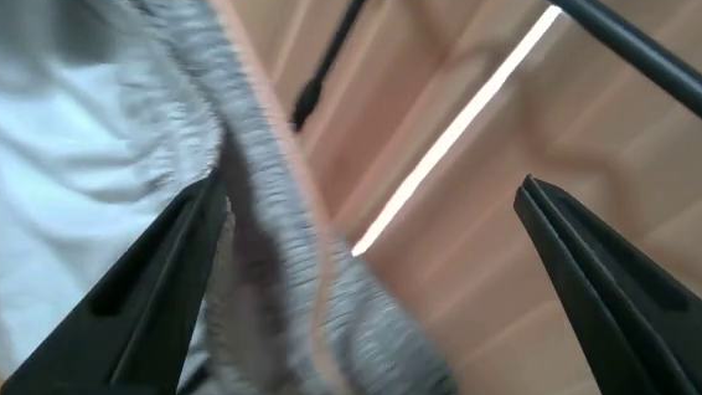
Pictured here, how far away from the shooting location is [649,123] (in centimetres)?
46.0

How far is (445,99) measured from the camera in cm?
60.4

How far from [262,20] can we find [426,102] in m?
0.390

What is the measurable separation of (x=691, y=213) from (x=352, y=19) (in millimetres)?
532

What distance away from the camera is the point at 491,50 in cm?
54.8

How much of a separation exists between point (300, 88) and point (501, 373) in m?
0.641

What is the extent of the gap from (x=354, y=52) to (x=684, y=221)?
1.694 ft

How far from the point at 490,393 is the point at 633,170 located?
1.537ft

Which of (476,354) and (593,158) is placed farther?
(476,354)

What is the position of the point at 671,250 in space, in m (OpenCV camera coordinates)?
(0.385, 0.063, 0.482)

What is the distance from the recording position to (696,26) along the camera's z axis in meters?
0.416

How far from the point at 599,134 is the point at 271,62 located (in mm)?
604

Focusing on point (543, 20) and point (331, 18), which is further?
point (331, 18)

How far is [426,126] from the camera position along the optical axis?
2.087 feet

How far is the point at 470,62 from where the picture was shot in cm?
57.0

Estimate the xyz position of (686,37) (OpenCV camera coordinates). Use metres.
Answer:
(0.348, -0.166, 0.423)

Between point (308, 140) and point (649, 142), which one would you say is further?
point (308, 140)

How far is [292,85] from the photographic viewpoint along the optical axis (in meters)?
0.795

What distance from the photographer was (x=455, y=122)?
23.95 inches

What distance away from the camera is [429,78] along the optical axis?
60.0 centimetres

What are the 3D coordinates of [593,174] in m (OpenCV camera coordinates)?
(0.308, -0.029, 0.514)
